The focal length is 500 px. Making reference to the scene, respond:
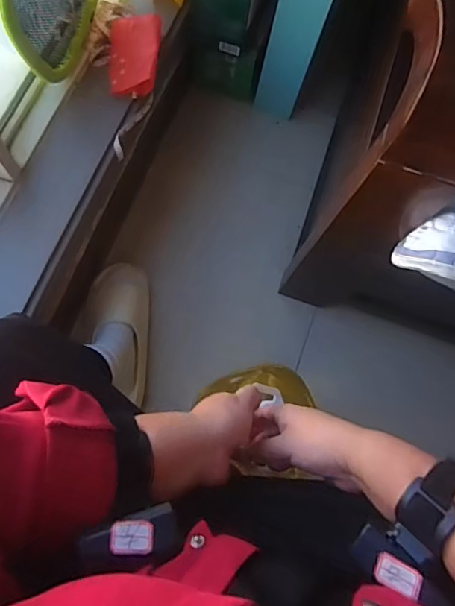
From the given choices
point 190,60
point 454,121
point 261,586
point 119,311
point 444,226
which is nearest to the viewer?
point 261,586

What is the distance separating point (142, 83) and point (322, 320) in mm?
527

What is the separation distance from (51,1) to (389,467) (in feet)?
2.271

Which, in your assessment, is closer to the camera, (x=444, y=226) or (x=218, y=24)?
(x=444, y=226)

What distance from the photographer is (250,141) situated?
100.7 cm

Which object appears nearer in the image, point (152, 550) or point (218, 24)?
point (152, 550)

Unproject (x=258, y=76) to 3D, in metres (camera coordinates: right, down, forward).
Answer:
(0.060, -0.444, 0.931)

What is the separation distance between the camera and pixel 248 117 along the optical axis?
1014 mm

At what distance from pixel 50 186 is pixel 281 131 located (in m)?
0.519

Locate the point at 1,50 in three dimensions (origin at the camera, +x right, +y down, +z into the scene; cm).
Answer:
(-30.9, -34.6, 61.1)

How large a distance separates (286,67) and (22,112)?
473 millimetres

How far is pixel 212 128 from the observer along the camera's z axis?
1.004 meters

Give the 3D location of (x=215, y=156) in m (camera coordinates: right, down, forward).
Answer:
(-0.027, -0.307, 1.004)

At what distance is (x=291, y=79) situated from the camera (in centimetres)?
89.0

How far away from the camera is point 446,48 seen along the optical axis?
375mm

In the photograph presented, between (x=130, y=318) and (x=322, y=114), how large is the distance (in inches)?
22.88

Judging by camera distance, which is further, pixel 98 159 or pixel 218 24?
pixel 218 24

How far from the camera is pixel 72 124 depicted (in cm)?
72.2

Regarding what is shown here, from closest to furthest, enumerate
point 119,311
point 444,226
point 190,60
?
1. point 444,226
2. point 119,311
3. point 190,60

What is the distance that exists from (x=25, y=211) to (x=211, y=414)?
0.440 m

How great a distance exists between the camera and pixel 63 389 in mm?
369

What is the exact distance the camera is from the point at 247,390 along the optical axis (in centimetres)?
48.5

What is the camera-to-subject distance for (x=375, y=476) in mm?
415
